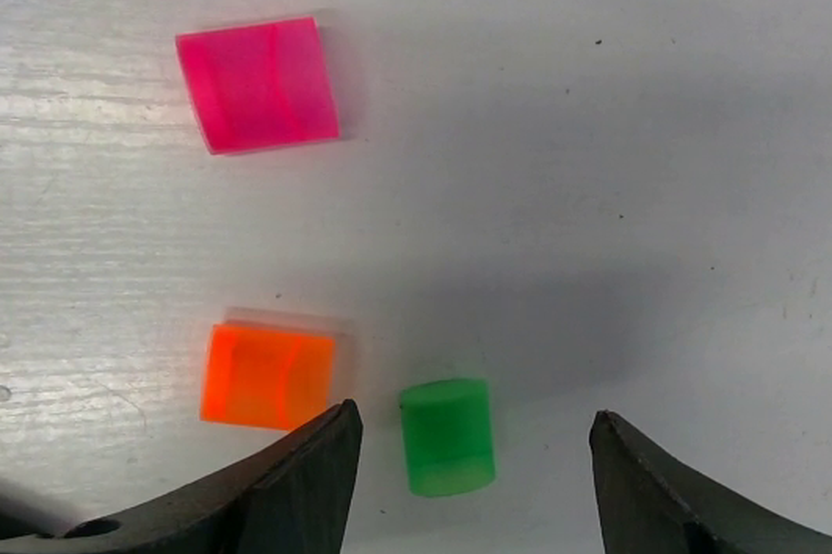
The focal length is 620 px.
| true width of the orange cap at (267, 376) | 30 mm |
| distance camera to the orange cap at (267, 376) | 158 mm |
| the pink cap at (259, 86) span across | 29 mm |
